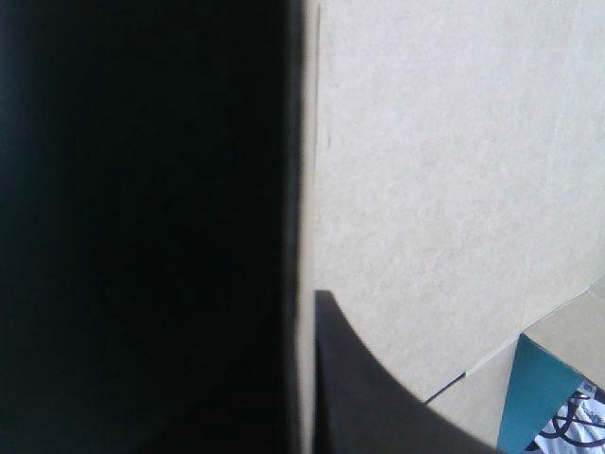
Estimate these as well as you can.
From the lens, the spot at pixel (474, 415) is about 29 centimeters away.
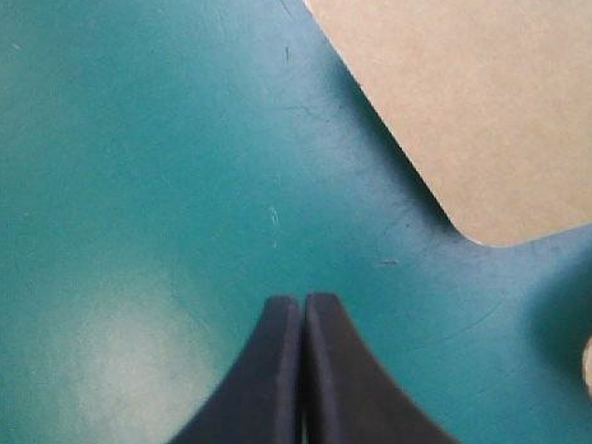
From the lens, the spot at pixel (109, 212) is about 28 centimeters away.
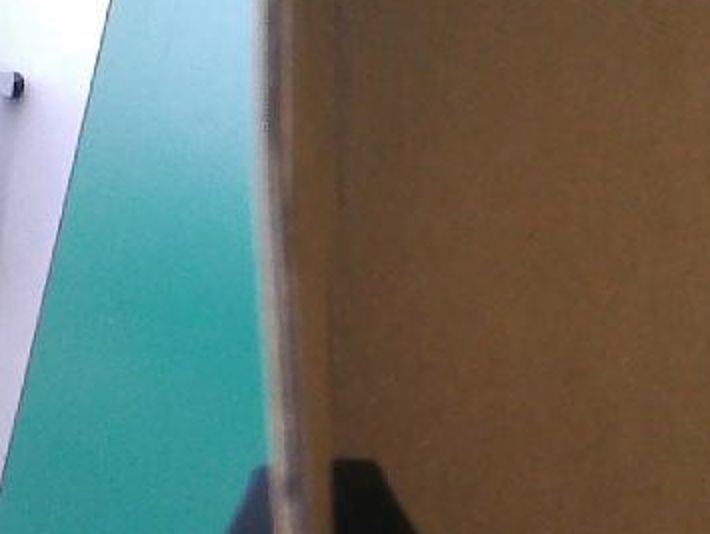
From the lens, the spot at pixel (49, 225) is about 187 centimeters away.
